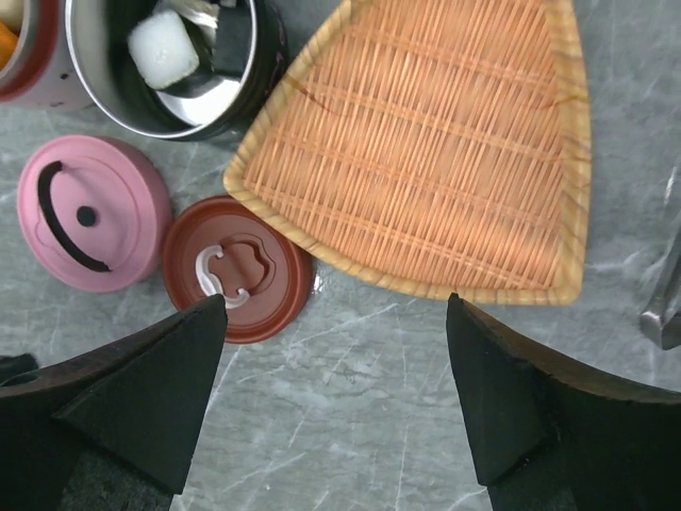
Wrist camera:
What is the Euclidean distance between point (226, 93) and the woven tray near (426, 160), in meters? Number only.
0.146

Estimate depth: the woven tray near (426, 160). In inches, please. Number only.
11.1

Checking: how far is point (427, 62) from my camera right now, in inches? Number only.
10.3

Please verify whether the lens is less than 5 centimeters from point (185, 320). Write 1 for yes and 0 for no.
0

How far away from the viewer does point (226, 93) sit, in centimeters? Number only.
29.1

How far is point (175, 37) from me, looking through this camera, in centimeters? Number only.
26.7

